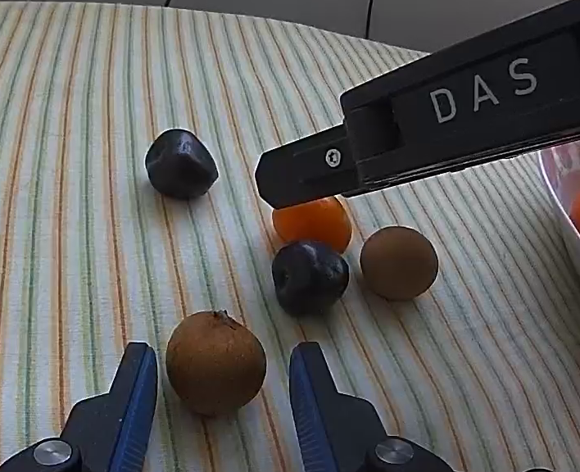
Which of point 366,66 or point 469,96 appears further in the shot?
point 366,66

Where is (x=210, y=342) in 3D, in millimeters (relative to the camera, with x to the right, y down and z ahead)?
(-19, 26, 120)

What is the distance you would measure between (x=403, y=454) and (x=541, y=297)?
15.1 cm

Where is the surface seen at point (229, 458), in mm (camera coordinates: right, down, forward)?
(-14, 57, 120)

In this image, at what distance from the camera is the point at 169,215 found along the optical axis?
17.2cm

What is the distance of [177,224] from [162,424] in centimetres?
7.3

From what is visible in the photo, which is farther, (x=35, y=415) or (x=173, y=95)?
(x=173, y=95)

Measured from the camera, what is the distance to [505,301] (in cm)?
19.3

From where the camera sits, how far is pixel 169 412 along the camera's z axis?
4.87 inches

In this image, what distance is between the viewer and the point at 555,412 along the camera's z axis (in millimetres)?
158

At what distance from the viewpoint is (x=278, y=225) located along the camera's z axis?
174 millimetres

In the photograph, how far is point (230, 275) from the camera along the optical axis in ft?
0.535

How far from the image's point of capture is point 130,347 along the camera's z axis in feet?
0.366

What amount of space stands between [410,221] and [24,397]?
0.159 metres

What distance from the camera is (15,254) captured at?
14.2 cm

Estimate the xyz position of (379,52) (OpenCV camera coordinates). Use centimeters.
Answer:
(6.2, -12.2, 31.8)

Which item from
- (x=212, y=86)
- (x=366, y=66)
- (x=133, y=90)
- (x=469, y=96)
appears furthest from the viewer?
(x=366, y=66)

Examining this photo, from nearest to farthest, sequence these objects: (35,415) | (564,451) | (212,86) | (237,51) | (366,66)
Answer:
(35,415), (564,451), (212,86), (237,51), (366,66)

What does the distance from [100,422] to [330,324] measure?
0.091 m

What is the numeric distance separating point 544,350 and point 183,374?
141mm

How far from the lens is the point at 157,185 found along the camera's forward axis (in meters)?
0.170

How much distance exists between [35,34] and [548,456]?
0.989 feet

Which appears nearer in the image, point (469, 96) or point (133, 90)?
point (469, 96)
